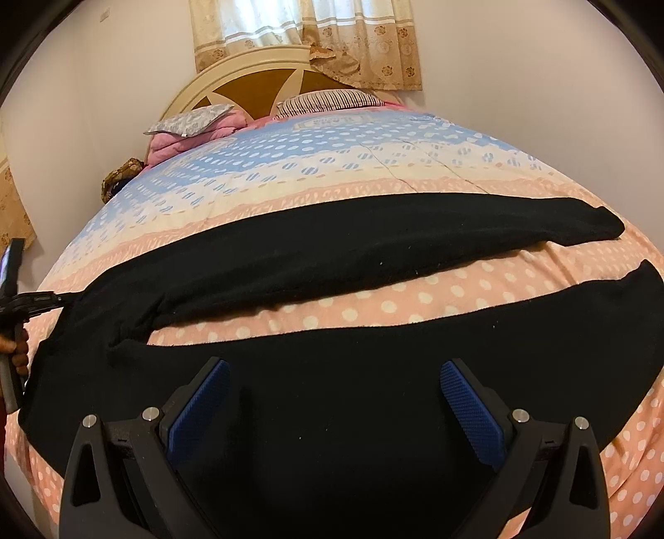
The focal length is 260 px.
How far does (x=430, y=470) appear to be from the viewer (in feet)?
0.275

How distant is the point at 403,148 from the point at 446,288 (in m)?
0.439

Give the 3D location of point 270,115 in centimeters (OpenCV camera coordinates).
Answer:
(-41.2, -107.8, 132.3)

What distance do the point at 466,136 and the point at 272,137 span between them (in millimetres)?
616

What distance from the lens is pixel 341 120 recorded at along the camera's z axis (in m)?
0.848

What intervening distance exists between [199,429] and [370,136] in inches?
27.12

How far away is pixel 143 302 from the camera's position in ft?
0.644

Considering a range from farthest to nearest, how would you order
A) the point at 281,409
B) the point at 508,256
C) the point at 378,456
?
the point at 508,256, the point at 281,409, the point at 378,456

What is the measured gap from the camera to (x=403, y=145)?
49.6cm

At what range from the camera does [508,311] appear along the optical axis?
0.443ft

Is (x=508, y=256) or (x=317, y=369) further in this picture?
(x=508, y=256)

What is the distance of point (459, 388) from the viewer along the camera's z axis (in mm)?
89

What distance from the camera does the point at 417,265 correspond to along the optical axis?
0.175 meters

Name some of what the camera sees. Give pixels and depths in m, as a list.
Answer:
- bedspread [374, 166]: 0.401 m
- black pants [332, 398]: 0.117 m

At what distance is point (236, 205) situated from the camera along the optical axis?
14.06 inches

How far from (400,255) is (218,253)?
0.174 m

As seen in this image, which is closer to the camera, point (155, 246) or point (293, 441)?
point (293, 441)

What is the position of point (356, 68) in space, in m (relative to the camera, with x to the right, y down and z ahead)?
(0.131, -1.395, 1.195)
